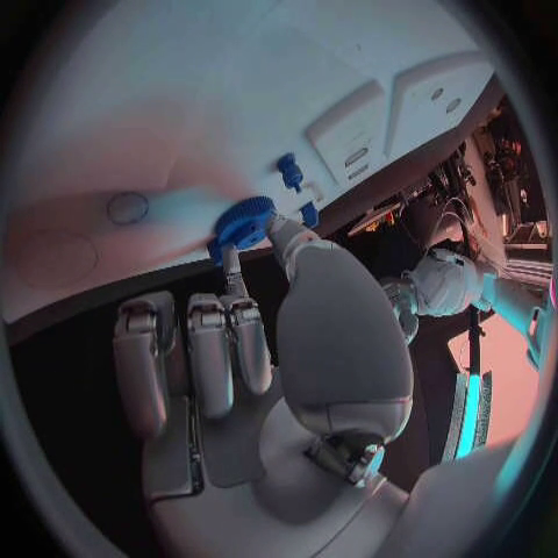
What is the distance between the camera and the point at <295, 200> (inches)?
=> 6.8 inches.
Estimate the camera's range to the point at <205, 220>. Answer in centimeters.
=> 11.9 centimeters.
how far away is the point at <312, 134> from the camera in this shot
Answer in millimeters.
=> 81 millimeters.
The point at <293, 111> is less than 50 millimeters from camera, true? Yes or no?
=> No.
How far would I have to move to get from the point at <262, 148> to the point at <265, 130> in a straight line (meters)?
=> 0.011 meters.
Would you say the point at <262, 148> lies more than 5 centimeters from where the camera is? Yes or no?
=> Yes.
